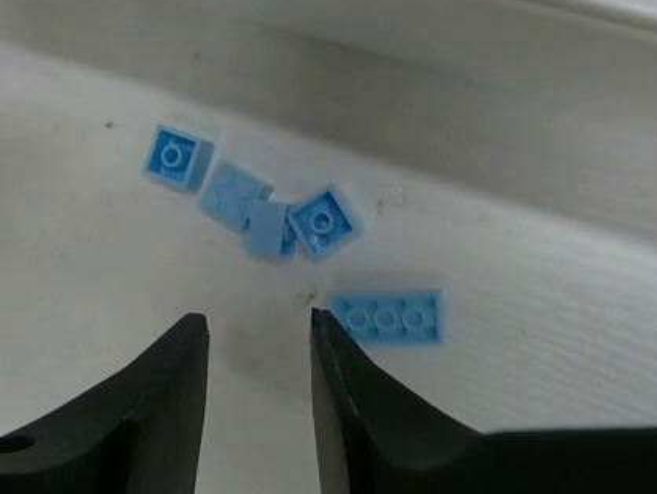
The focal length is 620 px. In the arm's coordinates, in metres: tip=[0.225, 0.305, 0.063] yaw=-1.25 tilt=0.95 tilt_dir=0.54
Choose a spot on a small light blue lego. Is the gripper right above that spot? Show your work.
Small light blue lego: pixel (387, 317)
Going straight down, the gripper lands at: (302, 315)
Gap right in the picture: about 0.025 m
Gap up in the picture: about 0.000 m
Picture right, in the arm's axes = (cos(yaw), sin(yaw)) = (cos(-1.25), sin(-1.25)) = (0.315, -0.949)
Picture up, in the arm's axes = (-sin(yaw), cos(yaw)) = (0.949, 0.315)
Move = gap right * picture right + gap up * picture up = 0.025 * (0.315, -0.949) + 0.000 * (0.949, 0.315) = (0.008, -0.024) m
Target = tip + move = (0.225, 0.305) + (0.008, -0.024) = (0.233, 0.281) m
Distance to move = sqrt(0.008^2 + (-0.024)^2) = 0.025 m
Lined up (within 0.02 m)? 0.025 >= 0.02, so no
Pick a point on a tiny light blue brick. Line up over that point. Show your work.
Tiny light blue brick: pixel (271, 238)
Going straight down, the gripper lands at: (302, 315)
Gap right in the picture: about -0.005 m
Gap up in the picture: about 0.023 m
Picture right, in the arm's axes = (cos(yaw), sin(yaw)) = (cos(-1.25), sin(-1.25)) = (0.315, -0.949)
Picture up, in the arm's axes = (-sin(yaw), cos(yaw)) = (0.949, 0.315)
Move = gap right * picture right + gap up * picture up = -0.005 * (0.315, -0.949) + 0.023 * (0.949, 0.315) = (0.020, 0.012) m
Target = tip + move = (0.225, 0.305) + (0.020, 0.012) = (0.245, 0.317) m
Distance to move = sqrt(0.020^2 + 0.012^2) = 0.023 m
Already lined up (within 0.02 m)? 0.023 >= 0.02, so no
